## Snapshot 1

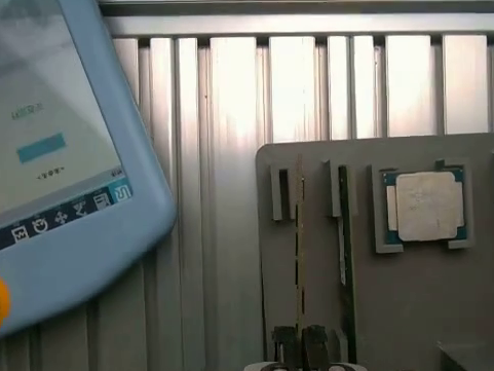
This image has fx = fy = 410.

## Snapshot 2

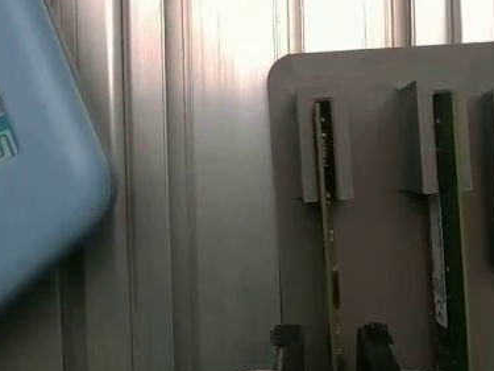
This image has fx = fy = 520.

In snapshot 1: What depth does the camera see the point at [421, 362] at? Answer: Approximately 25.5 cm.
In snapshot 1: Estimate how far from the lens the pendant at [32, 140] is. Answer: Approximately 24.9 cm.
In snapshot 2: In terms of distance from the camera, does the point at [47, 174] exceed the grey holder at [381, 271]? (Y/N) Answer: N.
